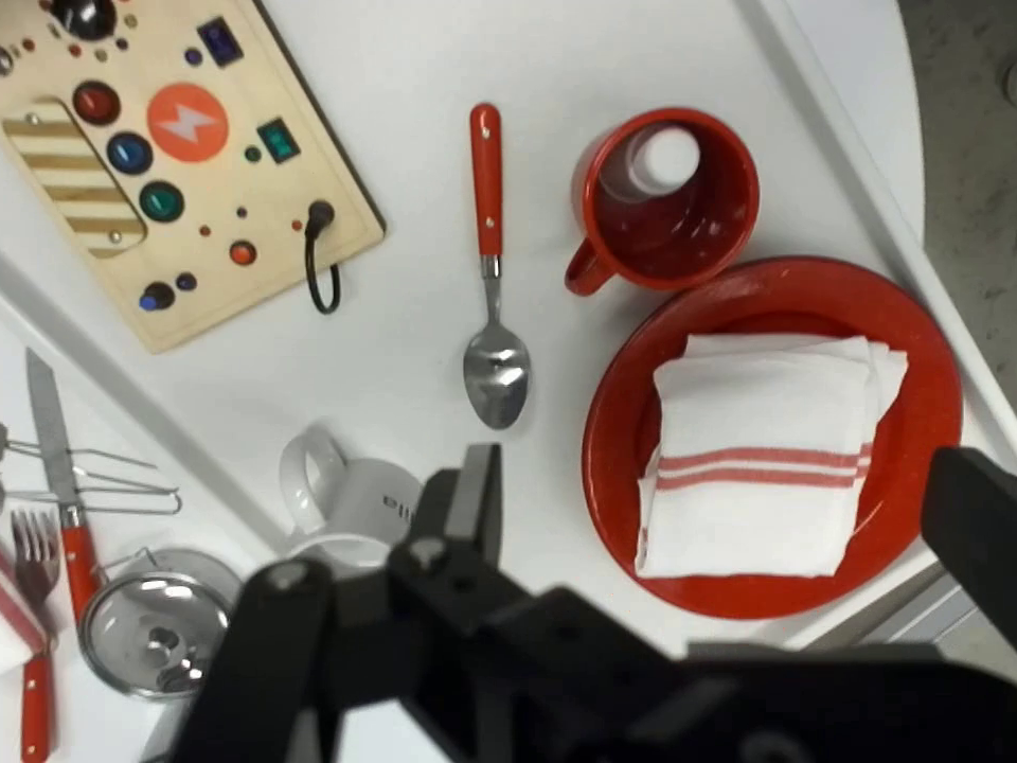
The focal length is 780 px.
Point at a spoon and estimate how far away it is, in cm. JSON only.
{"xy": [495, 371], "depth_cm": 47.7}
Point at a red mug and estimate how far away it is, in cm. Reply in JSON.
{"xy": [670, 254], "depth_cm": 44.3}
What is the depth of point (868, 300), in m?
0.487
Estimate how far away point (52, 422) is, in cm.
47.3
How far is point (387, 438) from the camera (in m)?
0.504
